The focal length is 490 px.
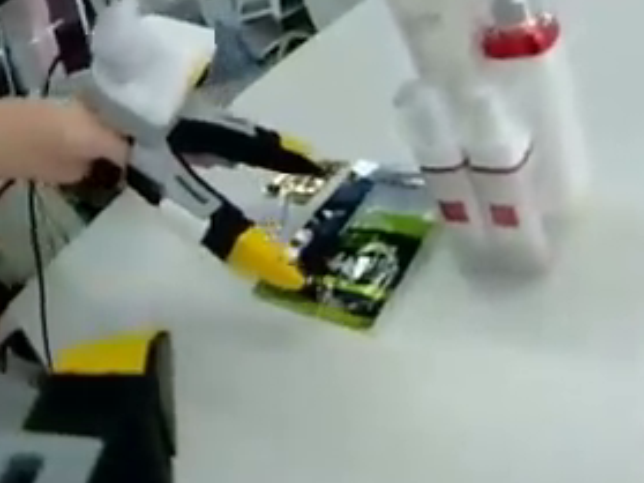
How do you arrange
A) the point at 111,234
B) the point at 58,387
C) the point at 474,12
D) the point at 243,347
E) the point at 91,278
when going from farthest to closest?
1. the point at 111,234
2. the point at 91,278
3. the point at 243,347
4. the point at 474,12
5. the point at 58,387

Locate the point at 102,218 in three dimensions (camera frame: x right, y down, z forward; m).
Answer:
(-0.302, -0.015, 0.622)

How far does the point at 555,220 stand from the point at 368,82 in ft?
1.25

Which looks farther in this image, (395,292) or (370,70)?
(370,70)

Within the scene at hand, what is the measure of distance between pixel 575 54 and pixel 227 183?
397 millimetres

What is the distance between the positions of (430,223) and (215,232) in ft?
0.48

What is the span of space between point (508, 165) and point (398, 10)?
0.11 metres

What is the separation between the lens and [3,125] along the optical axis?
0.27 m

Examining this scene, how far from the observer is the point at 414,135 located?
235mm

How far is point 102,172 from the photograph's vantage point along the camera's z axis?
30.6cm

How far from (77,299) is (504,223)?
0.44m

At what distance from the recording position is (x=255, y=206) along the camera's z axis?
463 millimetres

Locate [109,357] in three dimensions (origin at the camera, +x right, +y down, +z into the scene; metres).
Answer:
(-0.049, 0.029, 0.103)

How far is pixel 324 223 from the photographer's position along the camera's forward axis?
38.8 cm

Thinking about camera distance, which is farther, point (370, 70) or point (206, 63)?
point (370, 70)

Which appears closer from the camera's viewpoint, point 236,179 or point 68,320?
point 68,320

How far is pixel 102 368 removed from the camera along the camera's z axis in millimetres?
99

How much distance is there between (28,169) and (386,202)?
267 mm

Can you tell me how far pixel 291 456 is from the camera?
0.809ft

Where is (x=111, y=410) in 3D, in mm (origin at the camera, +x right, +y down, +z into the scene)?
(-42, 35, 85)

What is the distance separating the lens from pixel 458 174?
0.23 m

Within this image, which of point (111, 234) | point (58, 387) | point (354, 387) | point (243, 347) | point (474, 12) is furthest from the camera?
point (111, 234)

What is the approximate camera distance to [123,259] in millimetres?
501
